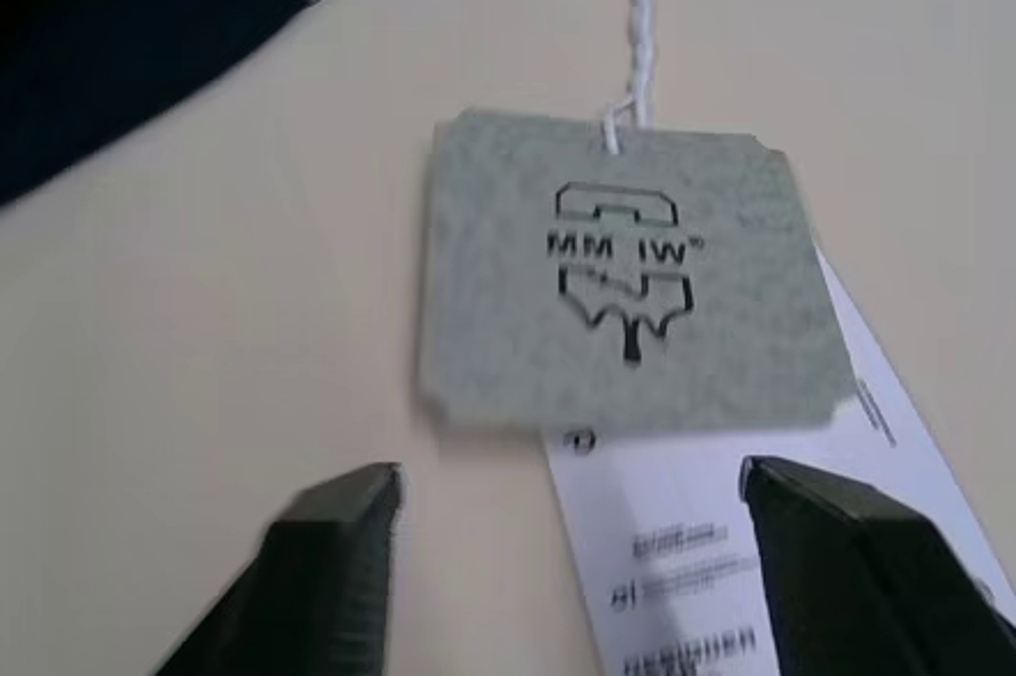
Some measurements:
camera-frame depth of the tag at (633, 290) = 16cm
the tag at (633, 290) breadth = 7cm
